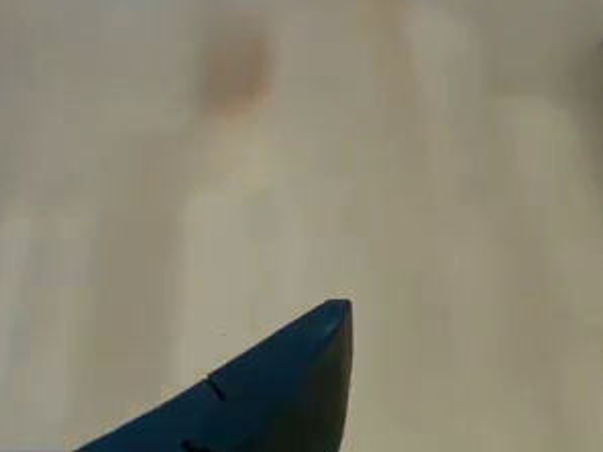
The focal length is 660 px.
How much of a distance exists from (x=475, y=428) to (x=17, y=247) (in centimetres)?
25.8

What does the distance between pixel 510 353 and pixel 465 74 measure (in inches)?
7.56

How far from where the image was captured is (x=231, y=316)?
0.350 m

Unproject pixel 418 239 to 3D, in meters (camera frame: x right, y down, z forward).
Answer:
(0.066, 0.007, 0.362)

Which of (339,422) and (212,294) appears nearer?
(339,422)

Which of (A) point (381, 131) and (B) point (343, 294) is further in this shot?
(A) point (381, 131)

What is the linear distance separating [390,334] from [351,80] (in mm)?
176

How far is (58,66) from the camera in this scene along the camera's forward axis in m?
0.451

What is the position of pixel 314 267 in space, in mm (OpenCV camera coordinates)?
(9, 22, 360)

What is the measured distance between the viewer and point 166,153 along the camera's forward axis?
408 millimetres

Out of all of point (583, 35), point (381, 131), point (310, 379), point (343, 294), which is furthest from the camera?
point (583, 35)

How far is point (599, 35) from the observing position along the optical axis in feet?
1.412

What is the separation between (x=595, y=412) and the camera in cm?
30.2

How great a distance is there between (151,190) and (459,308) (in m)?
0.186

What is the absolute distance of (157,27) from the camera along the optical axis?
0.464 m

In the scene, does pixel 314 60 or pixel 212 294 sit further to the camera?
pixel 314 60

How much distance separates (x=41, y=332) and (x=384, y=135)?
21.2 cm

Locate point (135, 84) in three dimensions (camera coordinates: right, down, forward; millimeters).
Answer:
(-101, -89, 438)

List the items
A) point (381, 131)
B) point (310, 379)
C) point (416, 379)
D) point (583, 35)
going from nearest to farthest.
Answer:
point (310, 379)
point (416, 379)
point (381, 131)
point (583, 35)

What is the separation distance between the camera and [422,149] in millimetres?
392

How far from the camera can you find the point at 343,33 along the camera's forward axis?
449 millimetres

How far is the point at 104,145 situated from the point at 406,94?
0.602 ft

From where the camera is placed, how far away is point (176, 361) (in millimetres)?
341
